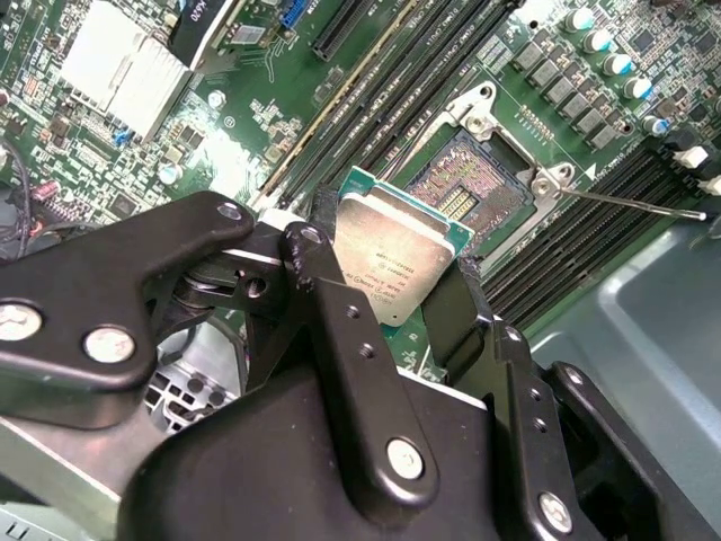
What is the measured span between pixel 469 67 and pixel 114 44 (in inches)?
6.10

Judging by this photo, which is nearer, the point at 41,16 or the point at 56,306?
the point at 56,306

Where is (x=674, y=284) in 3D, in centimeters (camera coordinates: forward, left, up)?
(21.2, -15.1, -0.8)

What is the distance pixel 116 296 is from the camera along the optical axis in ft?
0.224

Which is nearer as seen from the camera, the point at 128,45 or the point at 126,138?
the point at 128,45

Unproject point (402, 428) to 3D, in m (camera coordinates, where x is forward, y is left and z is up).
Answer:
(0.068, -0.007, -0.024)

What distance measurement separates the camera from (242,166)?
0.725 ft

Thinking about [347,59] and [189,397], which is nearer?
[347,59]

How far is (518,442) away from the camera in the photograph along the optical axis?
0.265ft

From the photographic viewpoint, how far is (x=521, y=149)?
204 mm

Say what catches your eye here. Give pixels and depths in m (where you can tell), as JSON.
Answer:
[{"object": "thin wire lever", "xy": [631, 203]}, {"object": "cpu", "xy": [393, 255], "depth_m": 0.145}]

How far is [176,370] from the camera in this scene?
292 millimetres

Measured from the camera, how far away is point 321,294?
0.089 meters

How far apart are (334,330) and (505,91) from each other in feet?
0.549

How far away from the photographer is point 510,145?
0.687 ft

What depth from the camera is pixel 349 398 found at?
0.224 ft

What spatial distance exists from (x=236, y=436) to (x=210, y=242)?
0.045m

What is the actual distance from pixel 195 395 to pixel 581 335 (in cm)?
24.0
